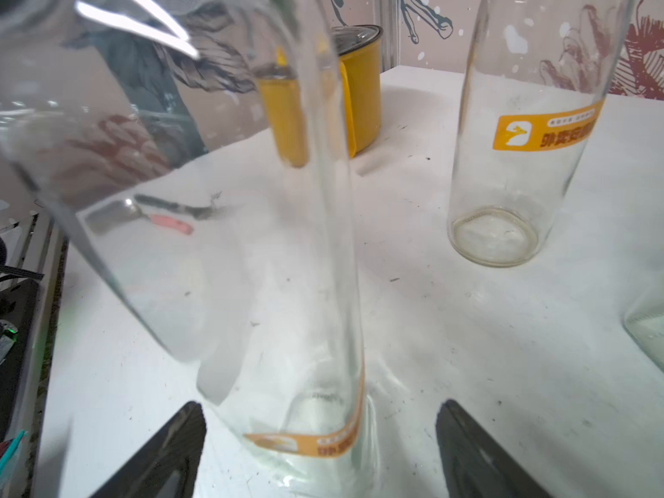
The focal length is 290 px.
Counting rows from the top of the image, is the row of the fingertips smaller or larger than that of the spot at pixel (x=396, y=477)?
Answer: smaller
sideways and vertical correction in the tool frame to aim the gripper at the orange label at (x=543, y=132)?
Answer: 12.1 cm to the right / 7.2 cm up
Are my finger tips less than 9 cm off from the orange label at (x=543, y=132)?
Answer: nope
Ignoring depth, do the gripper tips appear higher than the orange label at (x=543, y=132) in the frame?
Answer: nope
